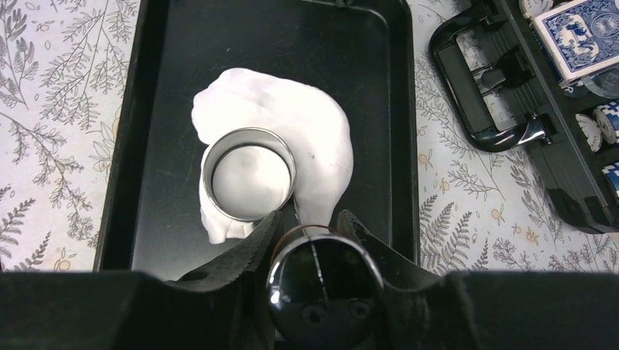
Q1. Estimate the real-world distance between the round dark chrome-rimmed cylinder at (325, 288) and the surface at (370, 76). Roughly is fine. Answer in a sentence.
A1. I'd say 27 centimeters.

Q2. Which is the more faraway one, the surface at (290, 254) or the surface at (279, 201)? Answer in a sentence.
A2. The surface at (279, 201) is the more distant one.

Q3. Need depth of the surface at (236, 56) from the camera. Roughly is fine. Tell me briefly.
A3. 29 centimeters or so.

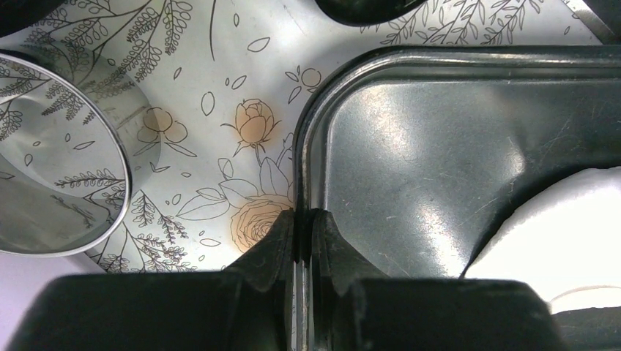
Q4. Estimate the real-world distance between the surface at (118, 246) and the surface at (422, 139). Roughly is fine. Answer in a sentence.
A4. I'd say 15 centimeters.

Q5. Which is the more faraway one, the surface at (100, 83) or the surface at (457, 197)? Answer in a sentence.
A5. The surface at (457, 197) is the more distant one.

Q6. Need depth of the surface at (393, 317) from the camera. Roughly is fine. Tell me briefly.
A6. 3 centimeters or so.

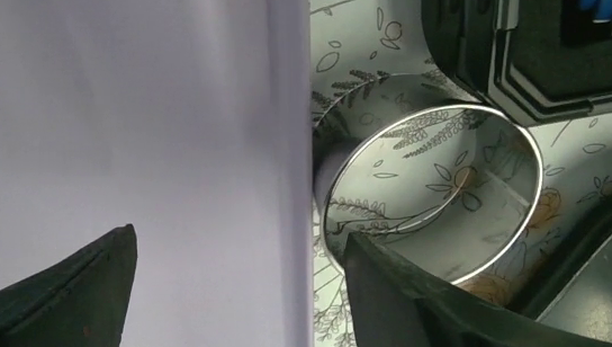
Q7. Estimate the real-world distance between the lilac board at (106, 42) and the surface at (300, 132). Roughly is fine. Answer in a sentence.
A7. I'd say 7 centimeters.

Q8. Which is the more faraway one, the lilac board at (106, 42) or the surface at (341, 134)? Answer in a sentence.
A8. The surface at (341, 134) is the more distant one.

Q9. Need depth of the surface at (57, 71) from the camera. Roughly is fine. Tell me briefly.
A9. 14 centimeters or so.

